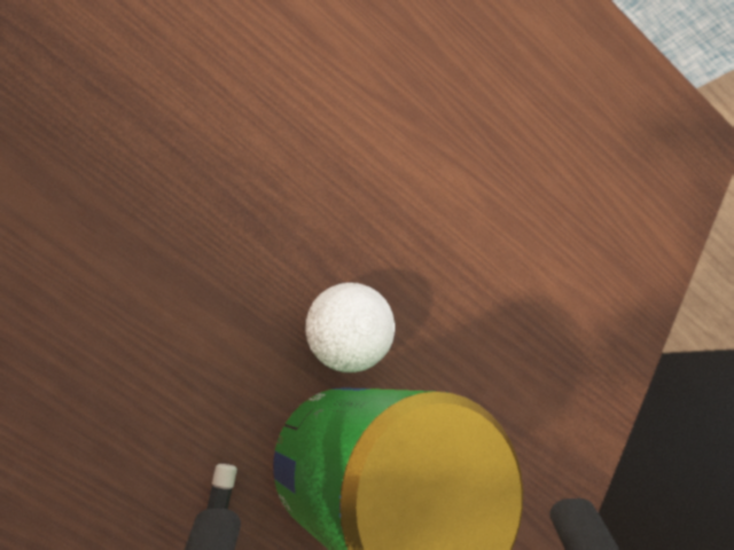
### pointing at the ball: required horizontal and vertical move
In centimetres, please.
To point right at the ball, I need to shift 1.3 cm left and 1.1 cm up.

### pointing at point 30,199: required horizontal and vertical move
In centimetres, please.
To point right at point 30,199, I need to shift 16.3 cm left and 6.8 cm up.

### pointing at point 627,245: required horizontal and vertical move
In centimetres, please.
To point right at point 627,245, I need to shift 18.6 cm right and 1.0 cm up.

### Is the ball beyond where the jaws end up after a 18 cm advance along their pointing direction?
no

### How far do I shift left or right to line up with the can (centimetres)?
Lining my fingers up with the can takes a sideways move of 0.4 cm right.

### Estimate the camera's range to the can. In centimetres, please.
The can appears at a camera distance of 19.2 cm.

